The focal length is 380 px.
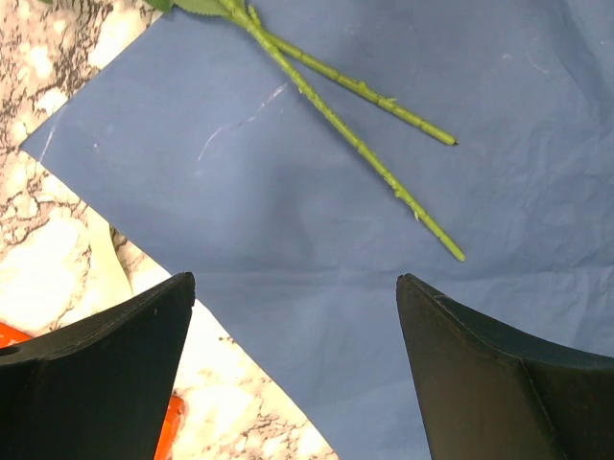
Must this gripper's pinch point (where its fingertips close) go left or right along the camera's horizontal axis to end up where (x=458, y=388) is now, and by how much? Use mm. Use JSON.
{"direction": "right", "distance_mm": 42}

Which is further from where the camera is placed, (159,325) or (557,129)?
(557,129)

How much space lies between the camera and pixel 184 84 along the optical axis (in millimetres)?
214

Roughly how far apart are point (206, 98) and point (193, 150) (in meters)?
0.032

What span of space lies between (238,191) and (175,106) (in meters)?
0.061

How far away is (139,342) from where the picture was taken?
0.335ft

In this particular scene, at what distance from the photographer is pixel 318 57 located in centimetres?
20.5

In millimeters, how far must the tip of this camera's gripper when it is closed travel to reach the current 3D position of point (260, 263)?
102

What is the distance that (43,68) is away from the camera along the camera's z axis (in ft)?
0.708

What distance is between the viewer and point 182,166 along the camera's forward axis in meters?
0.228

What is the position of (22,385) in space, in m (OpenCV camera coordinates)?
(-0.047, 0.025, 0.061)

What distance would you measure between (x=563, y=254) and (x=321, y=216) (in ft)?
0.508

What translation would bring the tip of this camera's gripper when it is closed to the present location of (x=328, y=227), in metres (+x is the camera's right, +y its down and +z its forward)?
(0.018, -0.023, 0.088)

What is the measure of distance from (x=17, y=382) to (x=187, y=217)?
0.607 ft

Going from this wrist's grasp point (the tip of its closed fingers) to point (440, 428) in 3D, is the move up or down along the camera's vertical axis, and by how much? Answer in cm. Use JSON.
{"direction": "down", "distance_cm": 3.5}

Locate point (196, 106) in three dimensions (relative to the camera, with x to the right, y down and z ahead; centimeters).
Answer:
(-6.6, -7.4, 21.7)

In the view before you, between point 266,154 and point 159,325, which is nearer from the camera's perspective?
point 159,325

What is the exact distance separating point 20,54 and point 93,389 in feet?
0.740

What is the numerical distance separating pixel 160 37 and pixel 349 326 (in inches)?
8.37

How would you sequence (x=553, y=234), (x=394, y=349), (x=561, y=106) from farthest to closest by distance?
(x=394, y=349) → (x=553, y=234) → (x=561, y=106)

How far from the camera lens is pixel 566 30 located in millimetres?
194

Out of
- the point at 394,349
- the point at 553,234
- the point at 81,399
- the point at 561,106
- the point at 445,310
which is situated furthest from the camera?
the point at 394,349

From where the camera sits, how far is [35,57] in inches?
8.43

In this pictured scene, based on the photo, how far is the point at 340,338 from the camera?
265mm

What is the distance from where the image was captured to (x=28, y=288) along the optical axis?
0.268 metres

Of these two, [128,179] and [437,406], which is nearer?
[437,406]

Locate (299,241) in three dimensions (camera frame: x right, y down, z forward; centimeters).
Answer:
(-0.6, 0.5, 24.1)
